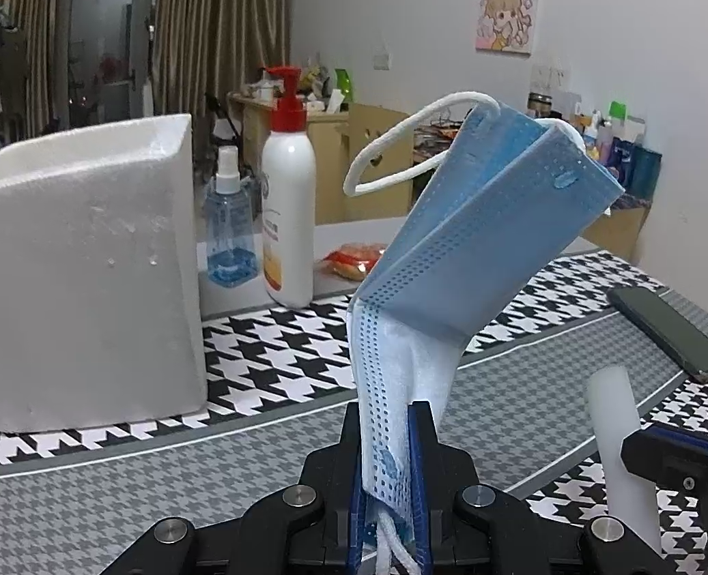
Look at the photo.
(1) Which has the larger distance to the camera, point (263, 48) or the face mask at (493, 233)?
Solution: Point (263, 48)
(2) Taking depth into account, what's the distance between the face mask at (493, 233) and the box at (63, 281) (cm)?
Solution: 19.6cm
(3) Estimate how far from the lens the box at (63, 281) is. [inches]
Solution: 6.9in
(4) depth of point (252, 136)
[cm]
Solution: 264.0cm
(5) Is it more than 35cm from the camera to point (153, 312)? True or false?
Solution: False
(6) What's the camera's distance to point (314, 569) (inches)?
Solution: 2.4in
